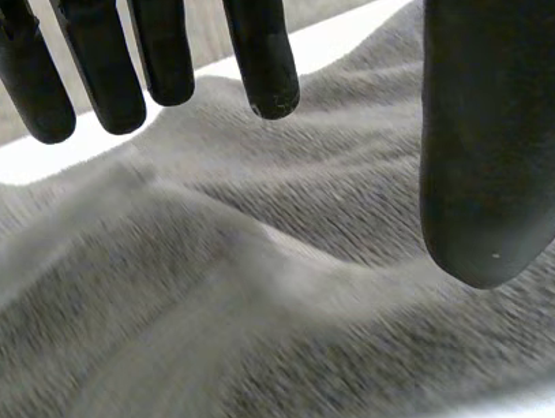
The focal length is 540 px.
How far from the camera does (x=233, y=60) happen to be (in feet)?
2.22

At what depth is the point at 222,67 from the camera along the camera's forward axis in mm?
662

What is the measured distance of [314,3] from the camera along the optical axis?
29.01 inches

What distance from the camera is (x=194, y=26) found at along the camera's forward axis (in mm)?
666

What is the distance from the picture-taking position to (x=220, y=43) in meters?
0.69
